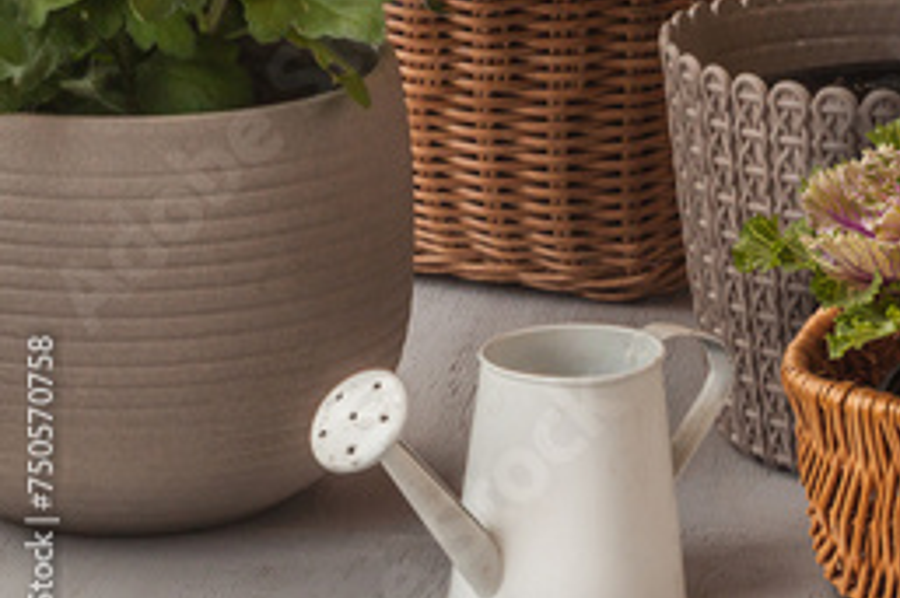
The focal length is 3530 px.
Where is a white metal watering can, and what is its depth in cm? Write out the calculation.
Pixel: (551, 480)
Opposite edges: (327, 396), (677, 529)
Size in the image = sqrt((677 - 327)^2 + (529 - 396)^2) = 374 px
Physical size ≈ 15.2 cm
Depth = focal length * physical size / size in the image = 3530 * 15.2 / 374 = 143.5 cm
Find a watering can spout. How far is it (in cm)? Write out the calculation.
Pixel: (379, 442)
Opposite edges: (334, 389), (499, 582)
Size in the image = sqrt((499 - 334)^2 + (582 - 389)^2) = 254 px
Physical size ≈ 10.1 cm
Depth = focal length * physical size / size in the image = 3530 * 10.1 / 254 = 140.4 cm
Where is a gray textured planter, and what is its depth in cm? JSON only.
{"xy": [803, 134], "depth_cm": 156.7}
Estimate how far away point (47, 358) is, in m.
1.466
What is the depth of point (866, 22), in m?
1.730
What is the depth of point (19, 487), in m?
1.491
